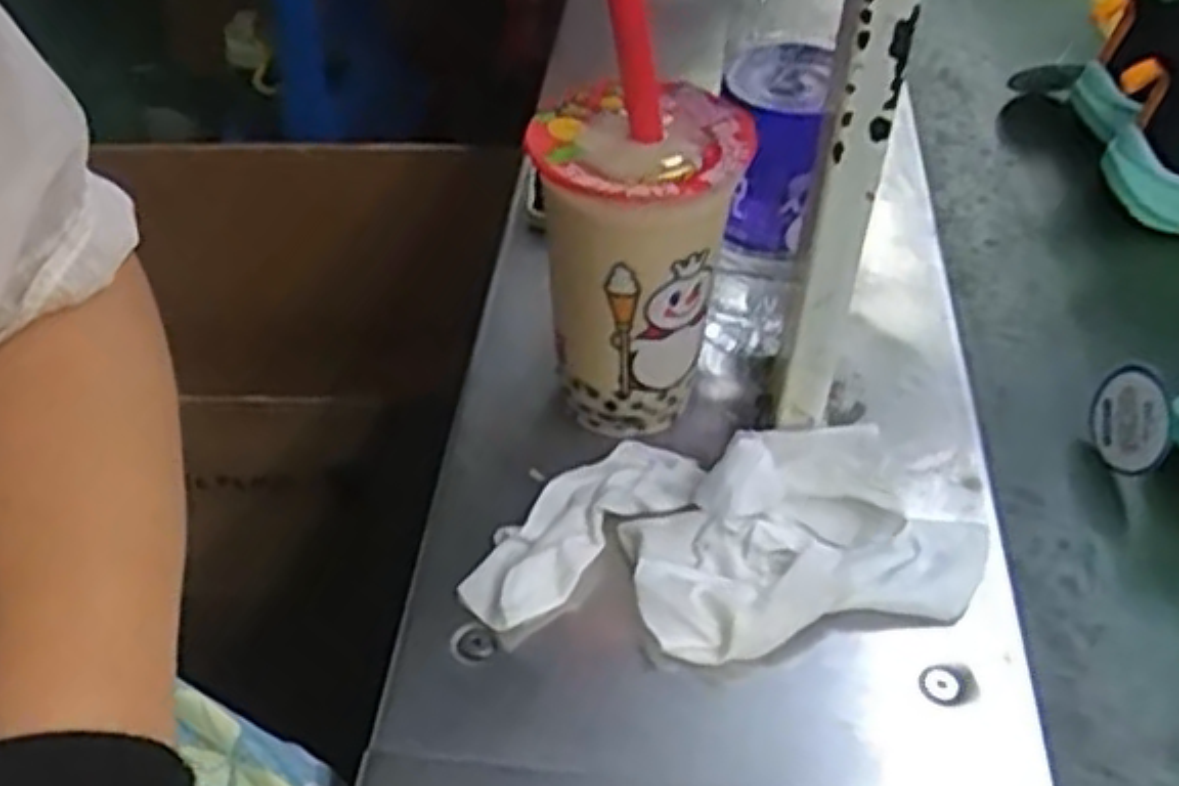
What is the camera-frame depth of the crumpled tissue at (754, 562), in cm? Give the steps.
Edges: (455, 589), (989, 544)
Real span parallel to the image plane ≈ 21.9 cm
Span in the image = √((989 - 455)² + (589 - 544)²) = 536 px
Focal length ≈ 1170 px
Depth = focal length × real span / span in the image = 1170 × 21.9 / 536 = 47.8 cm
